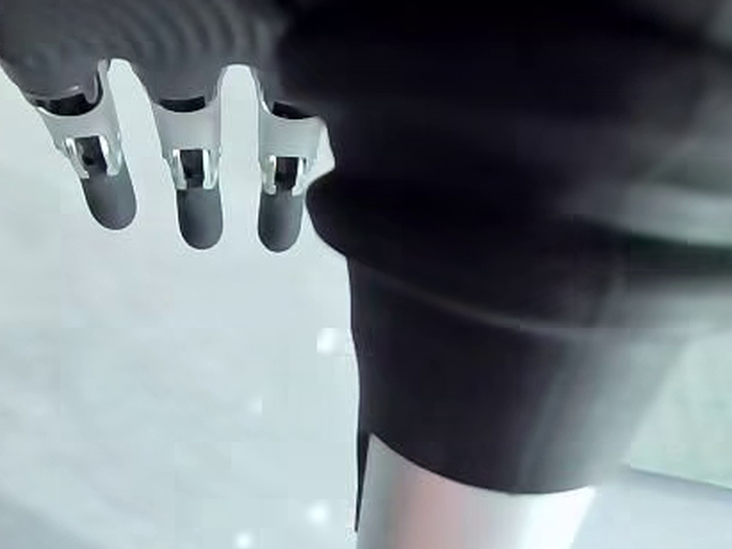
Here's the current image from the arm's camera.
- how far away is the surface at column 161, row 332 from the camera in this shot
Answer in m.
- approximately 0.152 metres
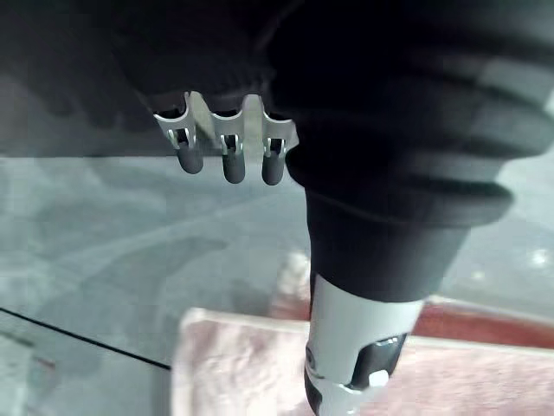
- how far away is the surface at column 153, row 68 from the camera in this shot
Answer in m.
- approximately 0.081 metres
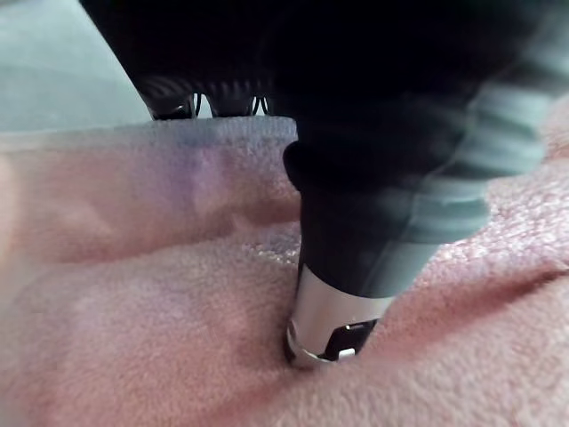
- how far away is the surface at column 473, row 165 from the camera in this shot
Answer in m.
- approximately 0.053 metres
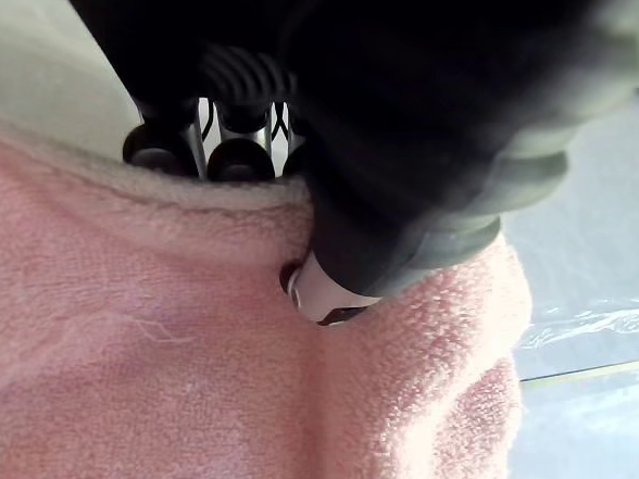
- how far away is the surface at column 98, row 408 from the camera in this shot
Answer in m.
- approximately 0.128 metres
